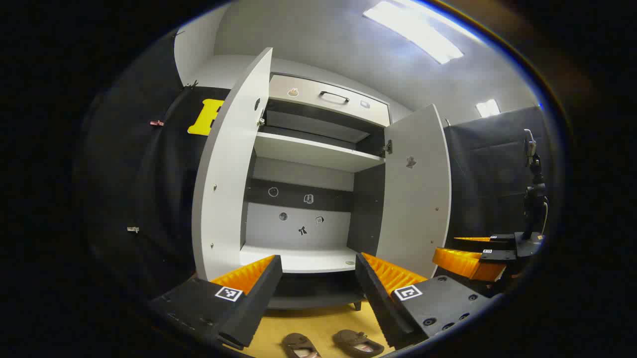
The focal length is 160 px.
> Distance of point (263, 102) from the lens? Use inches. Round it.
16 inches
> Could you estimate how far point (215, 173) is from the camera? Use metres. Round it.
0.19 metres
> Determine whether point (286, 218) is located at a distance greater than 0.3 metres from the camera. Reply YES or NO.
YES
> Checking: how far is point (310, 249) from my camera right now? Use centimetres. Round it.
66 centimetres
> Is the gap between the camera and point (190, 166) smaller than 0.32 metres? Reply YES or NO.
NO
